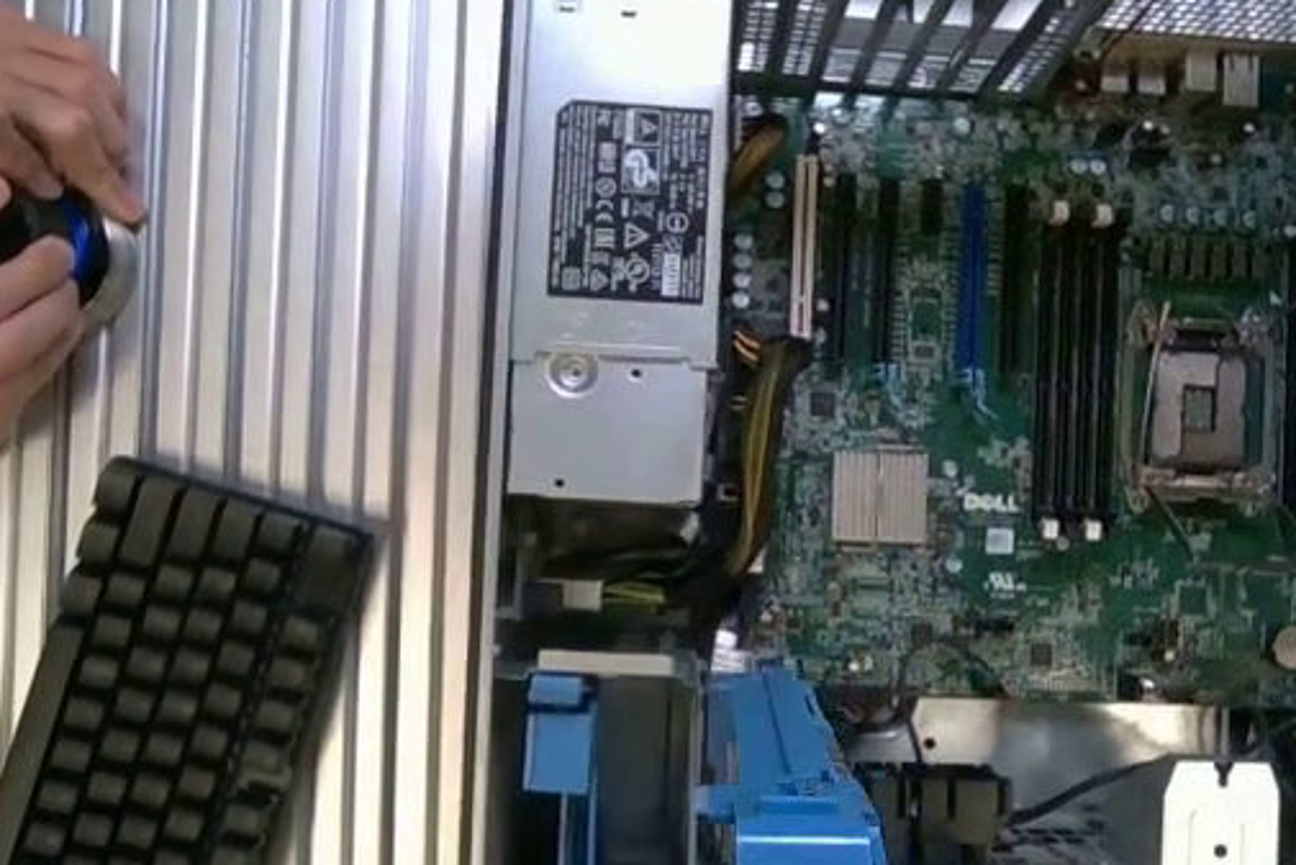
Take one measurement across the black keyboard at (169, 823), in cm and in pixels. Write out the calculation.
True size: about 12.1 cm
Edges: (5, 769), (265, 856)
Size in the image = sqrt((265 - 5)^2 + (856 - 769)^2) = 274 px
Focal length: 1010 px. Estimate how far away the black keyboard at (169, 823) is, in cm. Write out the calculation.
Depth = focal length * true size / size in the image = 1010 * 12.1 / 274 = 44.6 cm
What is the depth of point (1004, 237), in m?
0.478
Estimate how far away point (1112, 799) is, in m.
0.449
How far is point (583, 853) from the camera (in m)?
0.352
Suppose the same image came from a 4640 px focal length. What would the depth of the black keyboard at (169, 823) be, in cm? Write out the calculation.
Depth = focal length * true size / size in the image = 4640 * 12.1 / 274 = 204.9 cm
